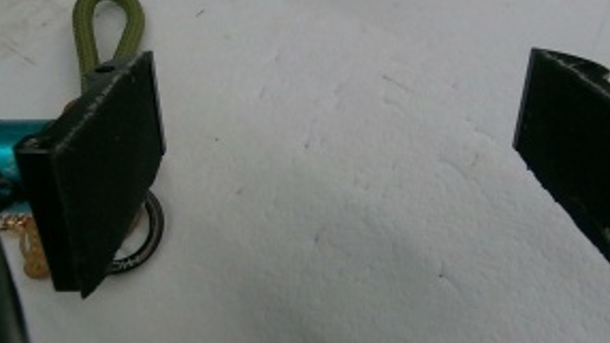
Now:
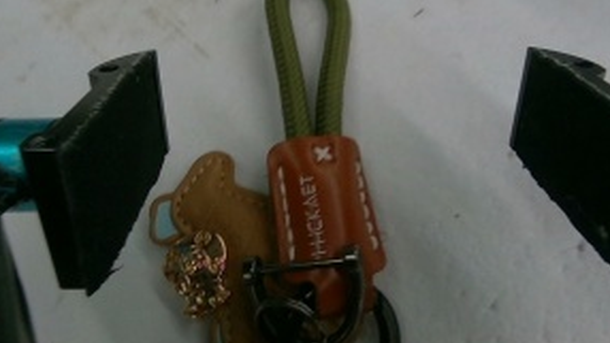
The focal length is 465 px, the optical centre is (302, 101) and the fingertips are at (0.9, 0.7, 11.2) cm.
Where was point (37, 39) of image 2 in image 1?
out of view
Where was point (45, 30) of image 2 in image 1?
out of view
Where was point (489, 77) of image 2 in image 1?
[249, 48]
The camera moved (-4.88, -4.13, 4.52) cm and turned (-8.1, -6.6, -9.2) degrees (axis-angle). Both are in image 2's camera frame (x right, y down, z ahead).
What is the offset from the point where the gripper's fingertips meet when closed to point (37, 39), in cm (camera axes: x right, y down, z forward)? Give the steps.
In image 1: out of view, so can't triangulate
Estimated depth ≈ 14.2 cm
Right of the camera = (x − centre x) × depth ÷ focal length = (37 − 302) × 14.2 ÷ 465 = -8.1 cm
Down from the camera = (y − centre y) × depth ÷ focal length = (39 − 101) × 14.2 ÷ 465 = -1.9 cm
From the fingertips = (right, down, depth) − fingertips = (-8.1, -1.9, 14.2) − (0.9, 0.7, 11.2) = (-9.0, -2.6, 3.0) cm
If I closed now, would that point be between the fingertips? no
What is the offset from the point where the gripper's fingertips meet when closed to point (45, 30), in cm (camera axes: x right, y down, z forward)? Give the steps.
In image 1: out of view, so can't triangulate
Estimated depth ≈ 14.4 cm
Right of the camera = (x − centre x) × depth ÷ focal length = (45 − 302) × 14.4 ÷ 465 = -8.0 cm
Down from the camera = (y − centre y) × depth ÷ focal length = (30 − 101) × 14.4 ÷ 465 = -2.2 cm
From the fingertips = (right, down, depth) − fingertips = (-8.0, -2.2, 14.4) − (0.9, 0.7, 11.2) = (-8.9, -2.9, 3.2) cm
If I closed now, would that point be between the fingertips? no
